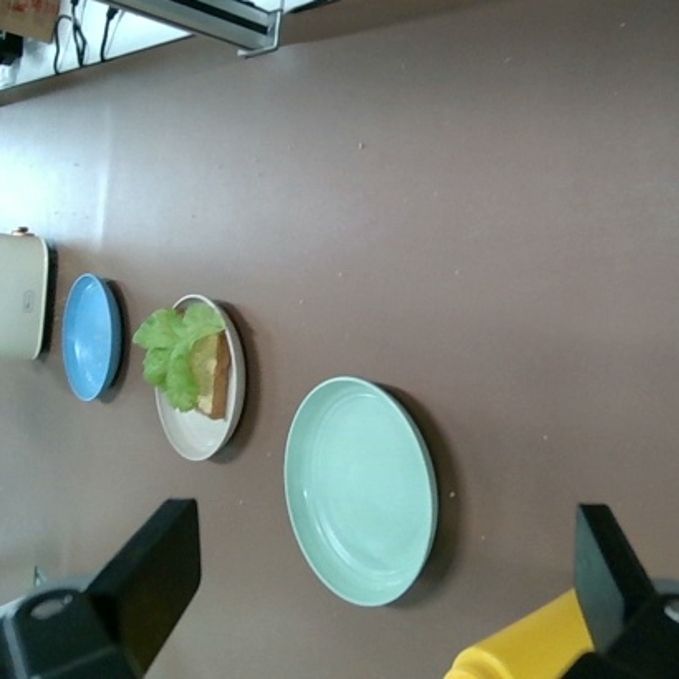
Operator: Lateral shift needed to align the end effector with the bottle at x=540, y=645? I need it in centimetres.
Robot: 6.9 to the right
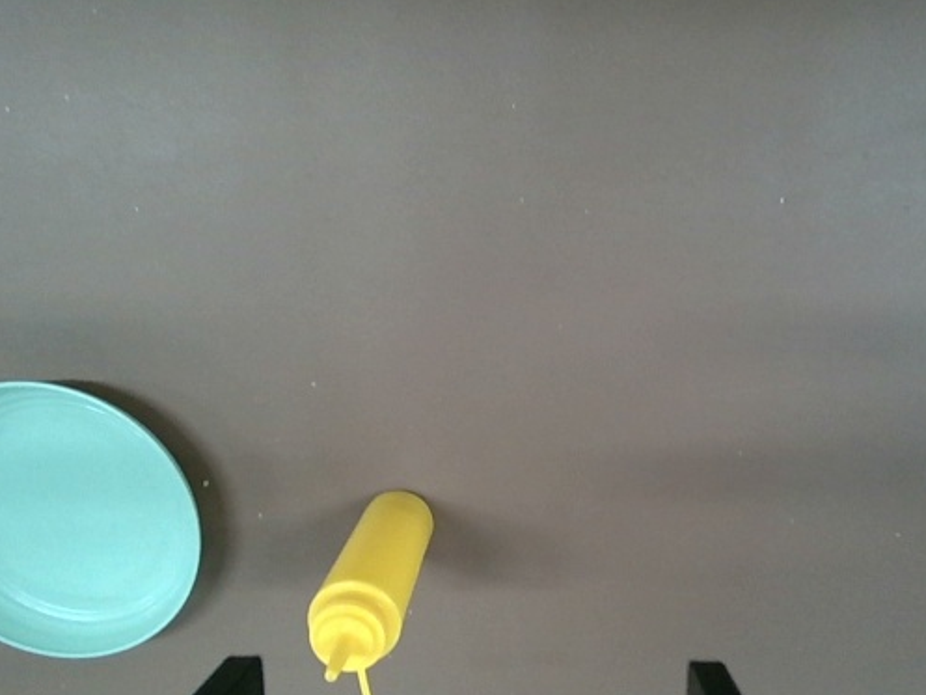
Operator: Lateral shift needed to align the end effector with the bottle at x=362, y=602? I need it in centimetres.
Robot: 7.2 to the left
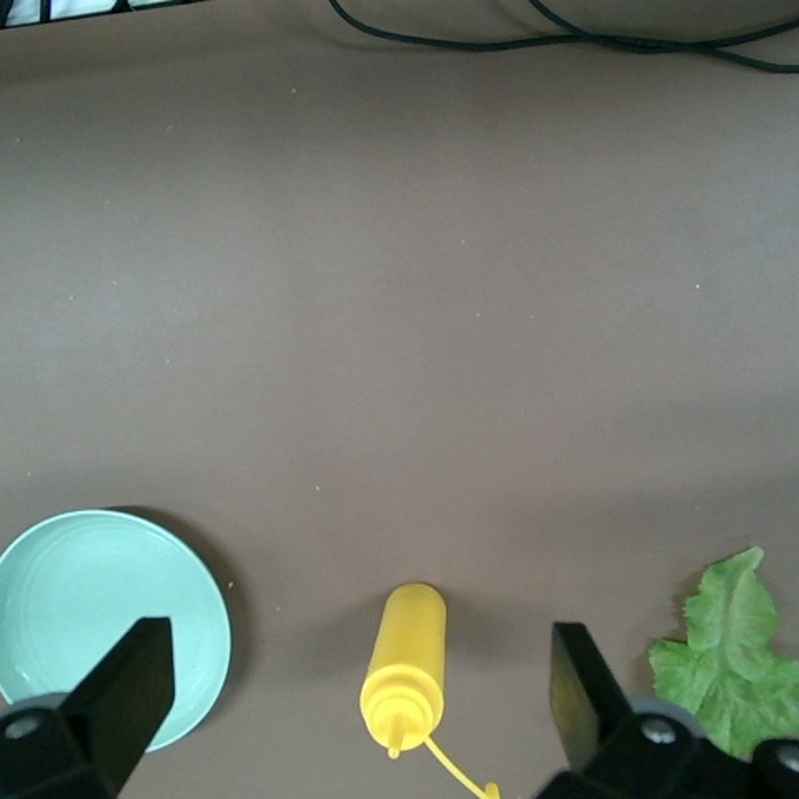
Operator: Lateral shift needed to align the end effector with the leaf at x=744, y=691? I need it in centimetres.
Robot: 26.4 to the right
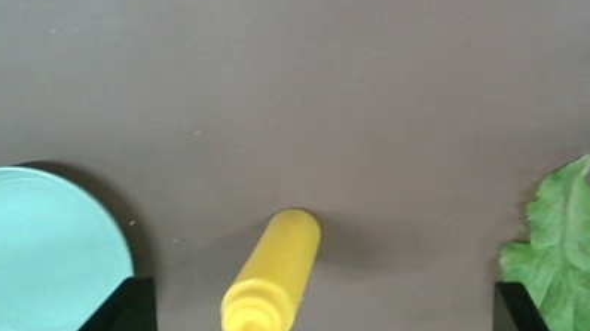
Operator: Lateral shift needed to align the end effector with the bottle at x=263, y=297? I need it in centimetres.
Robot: 5.4 to the left
